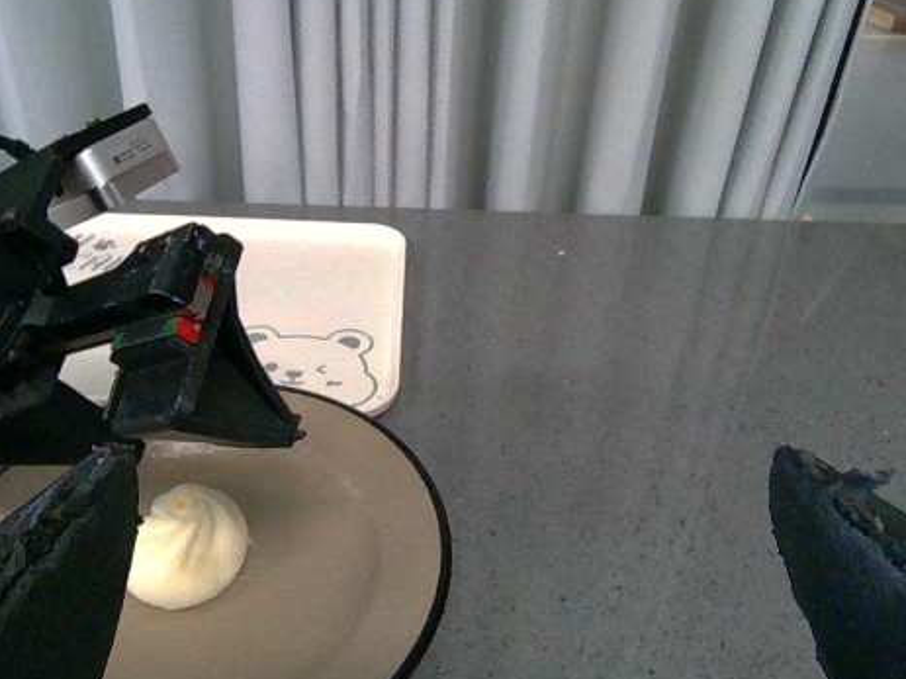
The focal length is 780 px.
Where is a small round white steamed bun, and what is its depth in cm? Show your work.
Position in the image: (192, 531)
Opposite edges: (169, 610), (209, 489)
Size in pixels = sqrt((209 - 169)**2 + (610 - 489)**2) = 127 px
Physical size ~ 5.3 cm
Depth = focal length * physical size / size in pixels = 780 * 5.3 / 127 = 32.6 cm
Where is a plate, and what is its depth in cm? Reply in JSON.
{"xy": [288, 662], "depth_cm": 32.3}
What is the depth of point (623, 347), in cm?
55.3
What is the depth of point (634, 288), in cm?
63.0
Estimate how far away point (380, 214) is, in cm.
74.3
